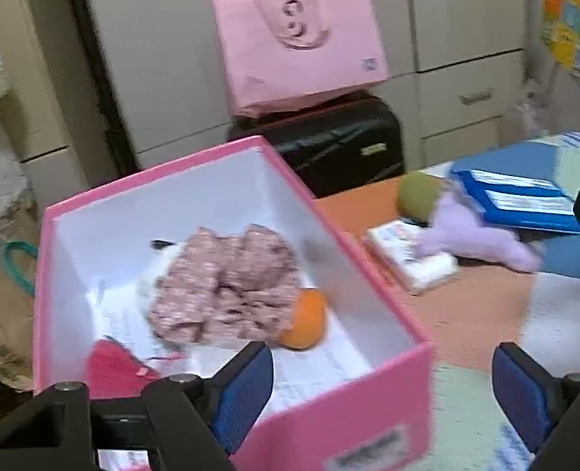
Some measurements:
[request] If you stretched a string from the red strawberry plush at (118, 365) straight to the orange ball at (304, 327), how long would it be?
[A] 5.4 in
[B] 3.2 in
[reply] [A] 5.4 in
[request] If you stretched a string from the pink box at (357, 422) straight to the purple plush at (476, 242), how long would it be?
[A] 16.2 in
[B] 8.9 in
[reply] [B] 8.9 in
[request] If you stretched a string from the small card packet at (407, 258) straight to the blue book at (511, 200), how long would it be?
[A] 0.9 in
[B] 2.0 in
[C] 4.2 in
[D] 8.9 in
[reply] [C] 4.2 in
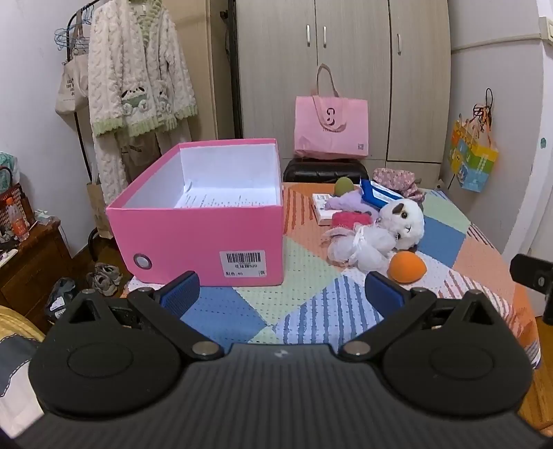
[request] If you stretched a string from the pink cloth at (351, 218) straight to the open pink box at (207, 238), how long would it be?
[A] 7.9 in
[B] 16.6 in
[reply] [A] 7.9 in
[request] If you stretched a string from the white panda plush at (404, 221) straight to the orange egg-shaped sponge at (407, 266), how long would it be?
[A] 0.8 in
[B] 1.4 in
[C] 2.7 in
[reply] [C] 2.7 in
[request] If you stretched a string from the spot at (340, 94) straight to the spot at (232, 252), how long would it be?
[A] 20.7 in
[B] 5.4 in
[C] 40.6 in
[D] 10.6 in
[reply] [C] 40.6 in
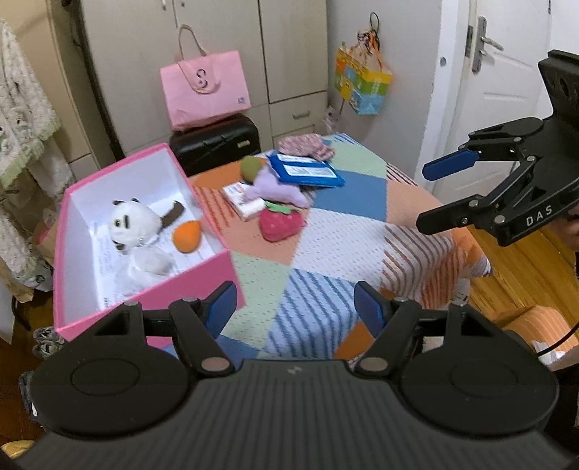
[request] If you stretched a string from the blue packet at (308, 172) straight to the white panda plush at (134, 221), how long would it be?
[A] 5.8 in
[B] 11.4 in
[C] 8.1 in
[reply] [B] 11.4 in
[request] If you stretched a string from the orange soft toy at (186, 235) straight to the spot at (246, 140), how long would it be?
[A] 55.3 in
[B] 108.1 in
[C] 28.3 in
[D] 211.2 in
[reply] [C] 28.3 in
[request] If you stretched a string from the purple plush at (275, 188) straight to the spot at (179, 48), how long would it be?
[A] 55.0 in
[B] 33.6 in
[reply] [B] 33.6 in
